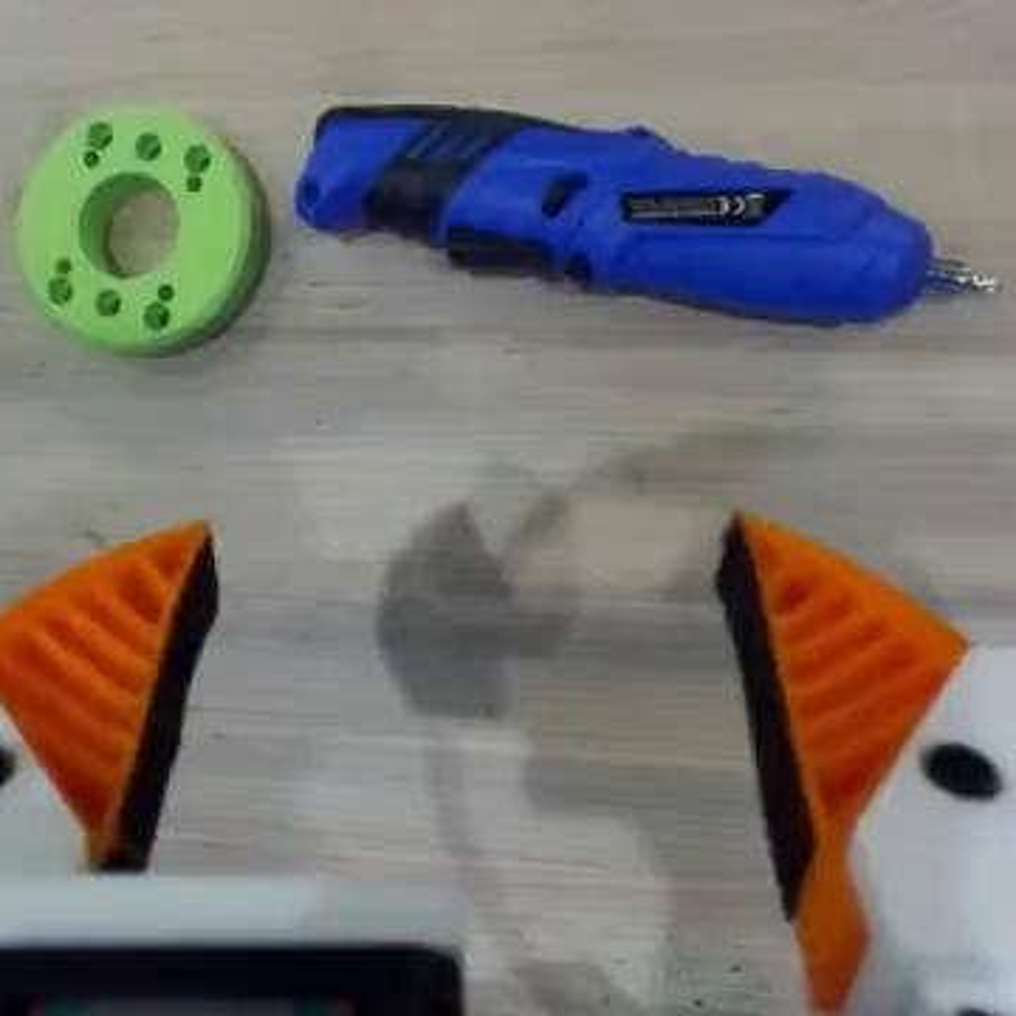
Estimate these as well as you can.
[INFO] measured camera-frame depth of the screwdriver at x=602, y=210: 0.318 m
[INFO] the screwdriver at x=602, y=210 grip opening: 0.048 m
